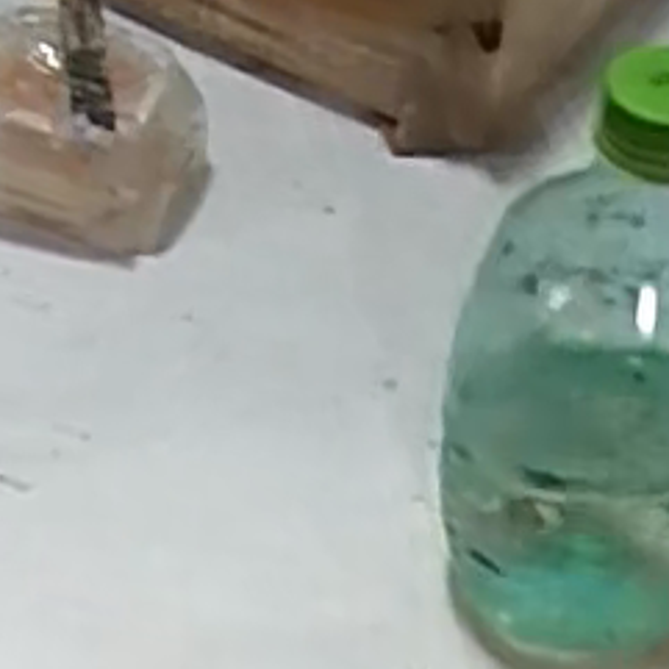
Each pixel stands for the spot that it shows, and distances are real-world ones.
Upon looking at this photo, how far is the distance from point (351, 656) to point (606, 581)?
84mm

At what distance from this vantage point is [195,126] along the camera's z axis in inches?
25.69

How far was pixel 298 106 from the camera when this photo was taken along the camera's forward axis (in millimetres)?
693

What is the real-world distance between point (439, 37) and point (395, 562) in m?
0.212

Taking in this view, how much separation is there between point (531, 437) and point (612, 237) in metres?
0.061

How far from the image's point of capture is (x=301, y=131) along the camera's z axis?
68.3 cm

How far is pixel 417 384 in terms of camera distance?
0.585 m

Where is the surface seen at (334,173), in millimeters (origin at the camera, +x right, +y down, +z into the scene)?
(0, -65, 660)

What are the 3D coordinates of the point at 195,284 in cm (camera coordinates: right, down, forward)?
(-5.3, -1.9, 61.7)

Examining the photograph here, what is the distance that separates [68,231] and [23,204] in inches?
0.81

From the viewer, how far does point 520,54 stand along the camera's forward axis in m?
0.655

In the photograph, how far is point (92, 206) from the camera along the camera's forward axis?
2.030 ft

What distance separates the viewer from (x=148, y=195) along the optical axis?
0.617 meters

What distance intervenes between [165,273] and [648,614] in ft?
0.758

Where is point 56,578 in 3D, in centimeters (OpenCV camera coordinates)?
(-9.2, 8.1, 53.9)

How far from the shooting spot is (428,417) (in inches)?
22.83

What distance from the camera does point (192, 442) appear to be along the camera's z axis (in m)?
0.572
